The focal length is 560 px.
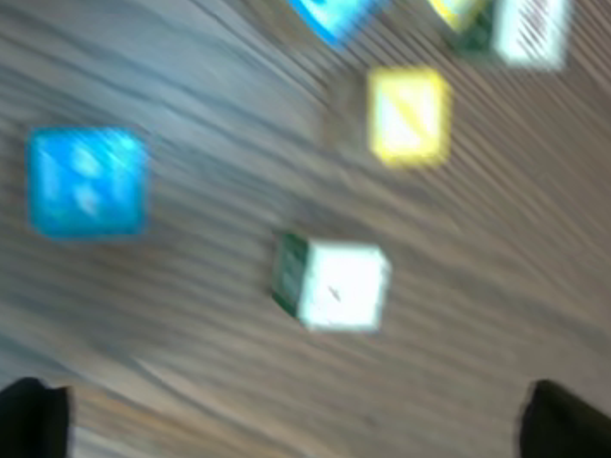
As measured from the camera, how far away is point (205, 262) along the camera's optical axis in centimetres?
21.5

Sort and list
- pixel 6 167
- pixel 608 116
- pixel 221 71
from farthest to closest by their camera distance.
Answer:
1. pixel 608 116
2. pixel 221 71
3. pixel 6 167

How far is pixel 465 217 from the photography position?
0.267 meters

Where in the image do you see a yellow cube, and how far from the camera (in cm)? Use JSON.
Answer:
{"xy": [408, 114], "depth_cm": 20.3}

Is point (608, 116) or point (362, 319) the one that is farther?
point (608, 116)

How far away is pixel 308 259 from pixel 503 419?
176mm

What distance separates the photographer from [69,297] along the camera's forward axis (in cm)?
19.6

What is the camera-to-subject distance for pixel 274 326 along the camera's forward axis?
235 mm

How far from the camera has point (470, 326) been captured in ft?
0.931

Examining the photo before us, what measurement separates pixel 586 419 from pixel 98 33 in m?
0.174

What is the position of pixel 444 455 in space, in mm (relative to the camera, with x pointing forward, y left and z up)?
(296, -72, -117)

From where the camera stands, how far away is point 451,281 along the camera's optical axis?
0.272 metres

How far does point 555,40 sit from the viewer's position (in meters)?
0.227

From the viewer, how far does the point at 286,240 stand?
0.731ft

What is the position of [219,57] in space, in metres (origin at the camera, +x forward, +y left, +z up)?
(0.200, 0.031, 0.062)

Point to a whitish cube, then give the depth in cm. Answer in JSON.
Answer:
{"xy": [336, 283], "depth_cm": 20.8}

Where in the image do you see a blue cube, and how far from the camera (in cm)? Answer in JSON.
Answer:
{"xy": [88, 178], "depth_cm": 16.1}

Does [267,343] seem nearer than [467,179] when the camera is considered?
Yes

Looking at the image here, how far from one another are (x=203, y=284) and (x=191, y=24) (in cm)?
9.7

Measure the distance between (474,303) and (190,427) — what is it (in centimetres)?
14.7
